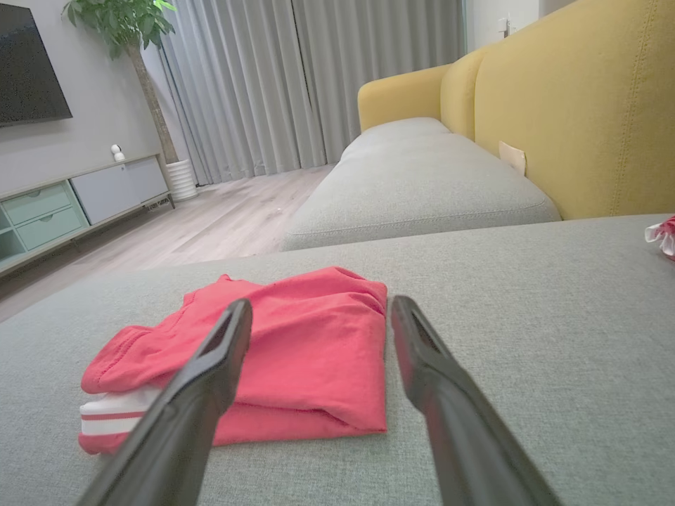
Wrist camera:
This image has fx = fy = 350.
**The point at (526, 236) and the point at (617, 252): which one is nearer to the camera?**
The point at (617, 252).

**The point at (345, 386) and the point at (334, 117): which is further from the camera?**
The point at (334, 117).

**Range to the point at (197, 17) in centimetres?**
352.6 cm.

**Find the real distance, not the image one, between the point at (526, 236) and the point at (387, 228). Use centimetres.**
28.9 cm.

